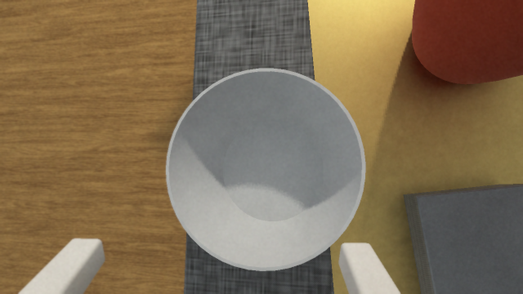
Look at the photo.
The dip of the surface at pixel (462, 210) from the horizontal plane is 0°.
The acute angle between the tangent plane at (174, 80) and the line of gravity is 90°.
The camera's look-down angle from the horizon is 77°.
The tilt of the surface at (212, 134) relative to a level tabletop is 64°.
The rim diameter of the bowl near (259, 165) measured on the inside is 9.3 cm.
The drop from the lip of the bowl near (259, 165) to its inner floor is 3.7 cm.
